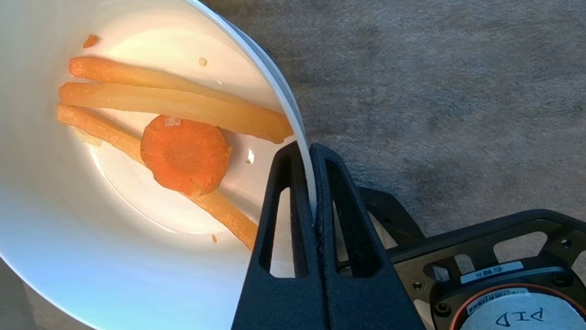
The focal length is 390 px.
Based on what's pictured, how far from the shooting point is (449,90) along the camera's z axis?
28.98 inches

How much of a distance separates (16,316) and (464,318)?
4.696ft

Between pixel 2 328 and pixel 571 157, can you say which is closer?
pixel 571 157

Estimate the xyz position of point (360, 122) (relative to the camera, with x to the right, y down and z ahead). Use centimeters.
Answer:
(13.4, -8.5, 79.2)

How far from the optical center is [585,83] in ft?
2.239

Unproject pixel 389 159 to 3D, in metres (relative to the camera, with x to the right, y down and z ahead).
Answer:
(0.196, -0.011, 0.807)

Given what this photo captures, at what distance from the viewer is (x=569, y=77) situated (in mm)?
685

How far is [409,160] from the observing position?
801 millimetres

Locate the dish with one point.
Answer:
(36, 204)

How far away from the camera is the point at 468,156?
771 mm

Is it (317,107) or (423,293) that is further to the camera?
(317,107)

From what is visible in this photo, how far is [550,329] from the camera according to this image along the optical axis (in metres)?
0.229

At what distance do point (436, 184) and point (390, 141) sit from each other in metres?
0.129

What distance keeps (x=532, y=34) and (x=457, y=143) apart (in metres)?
0.218

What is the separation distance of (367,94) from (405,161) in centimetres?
15.8

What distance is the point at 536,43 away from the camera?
679mm

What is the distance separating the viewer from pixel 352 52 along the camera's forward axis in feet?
2.452

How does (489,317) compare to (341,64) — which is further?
(341,64)
